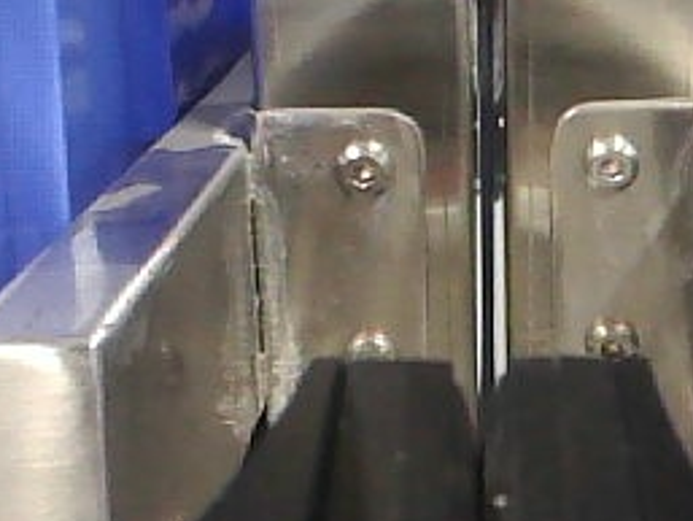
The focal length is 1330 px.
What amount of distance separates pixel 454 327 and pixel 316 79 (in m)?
0.065

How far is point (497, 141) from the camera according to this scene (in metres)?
0.304

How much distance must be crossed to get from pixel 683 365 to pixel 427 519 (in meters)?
0.233

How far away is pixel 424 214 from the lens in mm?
304

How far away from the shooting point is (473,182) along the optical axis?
11.96 inches

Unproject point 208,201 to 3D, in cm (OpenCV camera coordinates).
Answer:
(-2.7, -1.2, 27.2)

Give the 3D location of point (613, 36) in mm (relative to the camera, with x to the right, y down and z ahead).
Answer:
(59, -49, 292)

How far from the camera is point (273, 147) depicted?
30.3 cm

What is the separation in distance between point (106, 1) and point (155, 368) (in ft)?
0.419

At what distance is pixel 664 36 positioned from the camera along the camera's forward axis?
293 millimetres

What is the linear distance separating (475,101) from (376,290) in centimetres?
4.9

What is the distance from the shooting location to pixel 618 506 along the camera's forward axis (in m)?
0.087

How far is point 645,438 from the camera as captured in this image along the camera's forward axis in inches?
3.68

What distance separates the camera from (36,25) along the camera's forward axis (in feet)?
0.872

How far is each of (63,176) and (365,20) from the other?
0.072 m

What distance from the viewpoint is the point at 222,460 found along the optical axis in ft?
0.890

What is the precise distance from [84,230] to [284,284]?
2.96 inches

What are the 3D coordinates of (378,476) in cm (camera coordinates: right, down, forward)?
(0.2, 1.4, 9.4)
